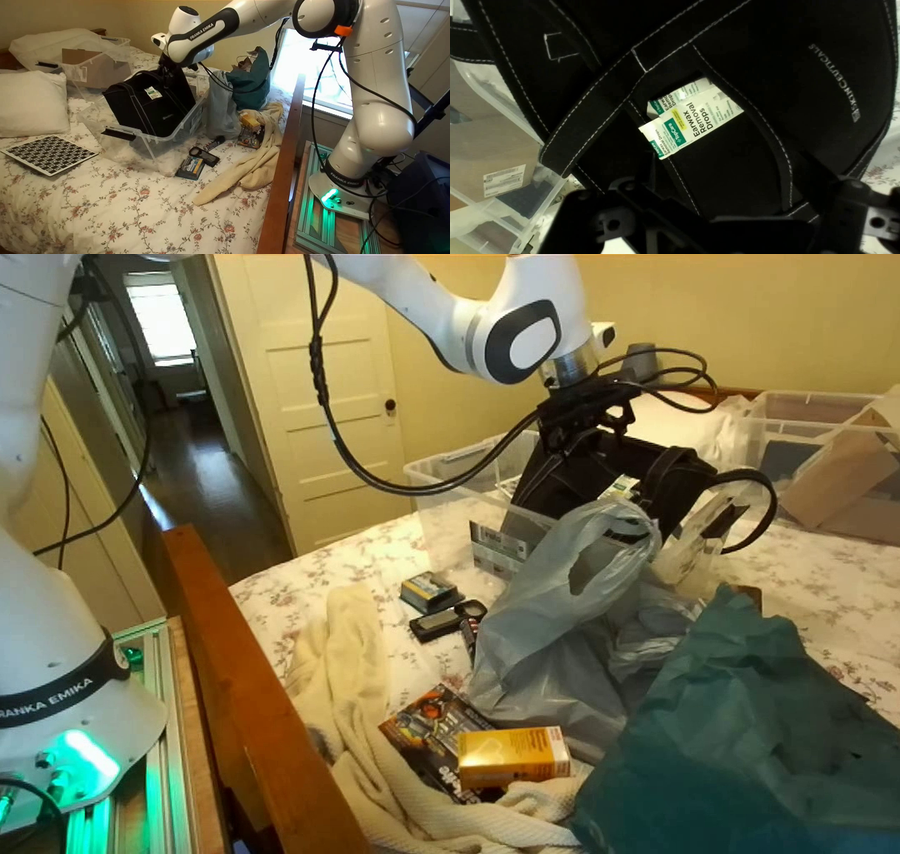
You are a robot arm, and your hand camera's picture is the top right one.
measured depth of the point at (734, 193): 0.273 m
distance from the point at (890, 43) to the small white box at (696, 119): 0.179 m
the point at (498, 86)–the point at (574, 145) distance: 0.107 m
measured depth of the point at (678, 74): 0.238 m
